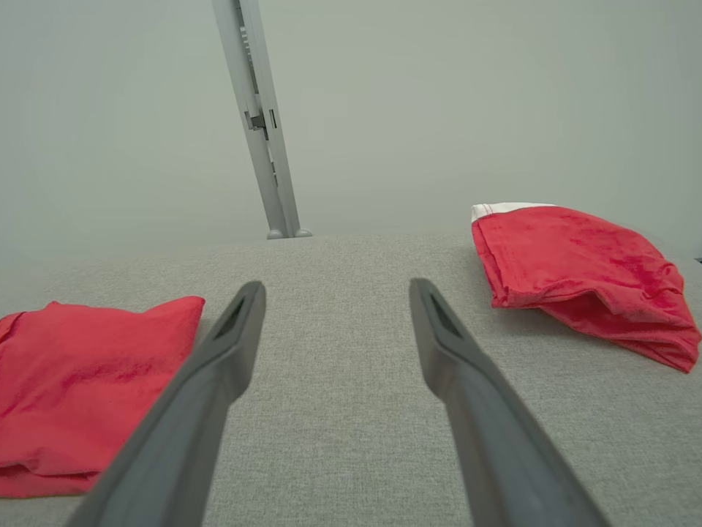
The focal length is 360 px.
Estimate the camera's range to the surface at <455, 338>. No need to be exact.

9 cm

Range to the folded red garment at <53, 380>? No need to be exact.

27 cm

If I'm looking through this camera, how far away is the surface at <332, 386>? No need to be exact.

28 cm

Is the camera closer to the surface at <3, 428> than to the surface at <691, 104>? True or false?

true

